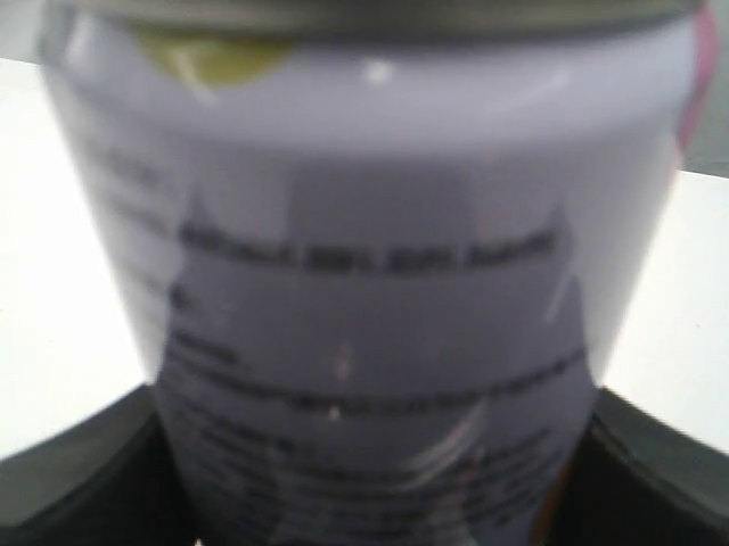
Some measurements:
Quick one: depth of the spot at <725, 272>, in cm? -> It's 22.6 centimeters away.
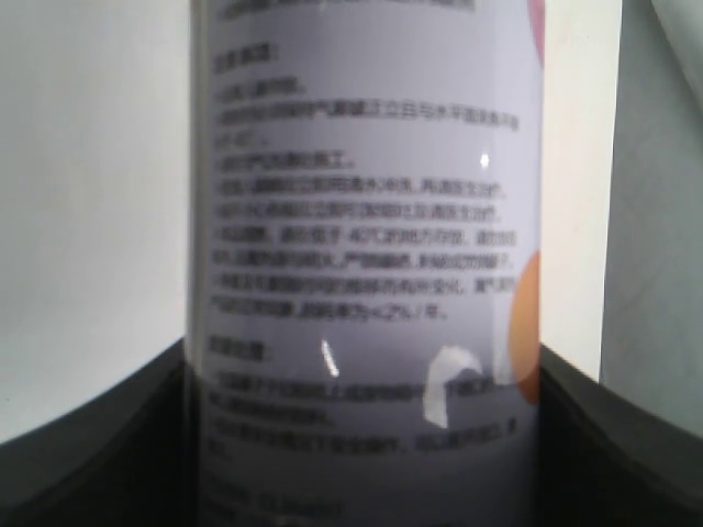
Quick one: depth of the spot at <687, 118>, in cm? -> It's 65.0 centimeters away.
